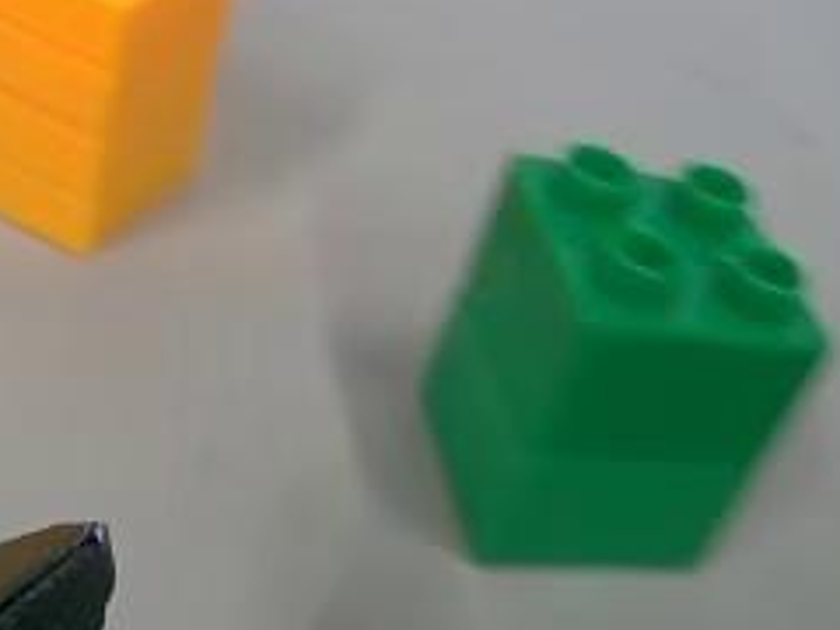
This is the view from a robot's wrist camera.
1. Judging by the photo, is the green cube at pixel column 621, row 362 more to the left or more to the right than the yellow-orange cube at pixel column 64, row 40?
Right
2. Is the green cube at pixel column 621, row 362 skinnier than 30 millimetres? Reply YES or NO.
NO
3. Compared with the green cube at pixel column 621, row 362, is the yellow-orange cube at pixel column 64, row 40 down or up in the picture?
Up
